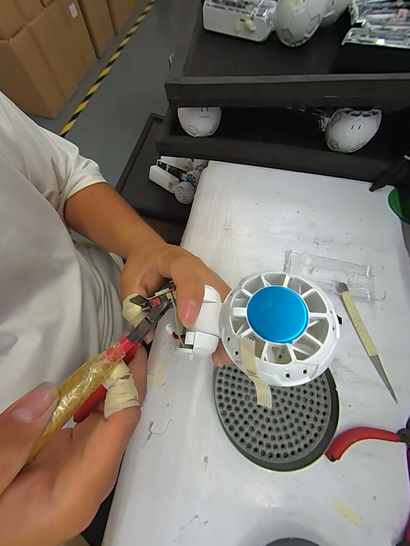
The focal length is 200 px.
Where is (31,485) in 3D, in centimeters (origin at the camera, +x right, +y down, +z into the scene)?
(-8.3, 10.3, 9.5)

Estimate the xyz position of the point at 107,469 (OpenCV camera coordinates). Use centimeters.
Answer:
(-5.0, 10.1, 10.1)

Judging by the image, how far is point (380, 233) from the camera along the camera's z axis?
10.77 inches

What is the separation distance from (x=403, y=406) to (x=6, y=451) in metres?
0.312

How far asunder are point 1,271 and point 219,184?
268mm

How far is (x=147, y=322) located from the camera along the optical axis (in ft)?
0.468

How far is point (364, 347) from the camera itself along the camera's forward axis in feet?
0.711

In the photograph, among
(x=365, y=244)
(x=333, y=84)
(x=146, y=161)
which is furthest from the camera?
(x=146, y=161)

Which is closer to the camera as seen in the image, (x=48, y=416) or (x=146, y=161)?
(x=48, y=416)

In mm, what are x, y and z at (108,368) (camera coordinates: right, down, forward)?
(-59, 58, 120)

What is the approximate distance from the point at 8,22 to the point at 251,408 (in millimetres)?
2027

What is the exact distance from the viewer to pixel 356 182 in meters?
0.305

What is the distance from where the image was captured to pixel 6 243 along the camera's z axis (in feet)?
0.608

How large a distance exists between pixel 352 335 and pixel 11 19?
204.4 cm

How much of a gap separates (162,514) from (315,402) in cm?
16.5

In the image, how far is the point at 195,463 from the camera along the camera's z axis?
0.588 ft

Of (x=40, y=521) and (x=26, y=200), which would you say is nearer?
(x=40, y=521)

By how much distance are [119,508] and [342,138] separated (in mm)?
493

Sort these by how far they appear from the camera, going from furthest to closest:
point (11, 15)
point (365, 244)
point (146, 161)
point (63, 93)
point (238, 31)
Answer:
point (63, 93)
point (11, 15)
point (146, 161)
point (238, 31)
point (365, 244)

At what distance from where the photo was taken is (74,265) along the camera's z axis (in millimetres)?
261

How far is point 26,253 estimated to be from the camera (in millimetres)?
203

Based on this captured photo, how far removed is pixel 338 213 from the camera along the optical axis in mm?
283
